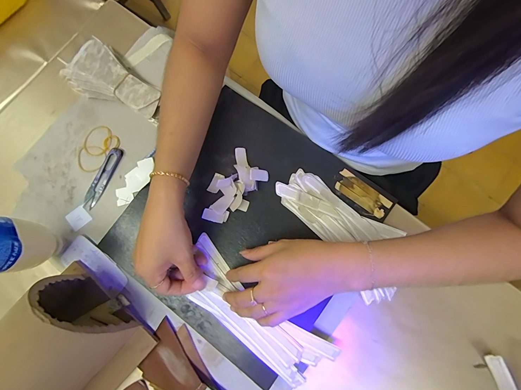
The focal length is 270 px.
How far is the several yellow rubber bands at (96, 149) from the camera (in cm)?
42.4
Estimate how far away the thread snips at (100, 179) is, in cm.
41.4
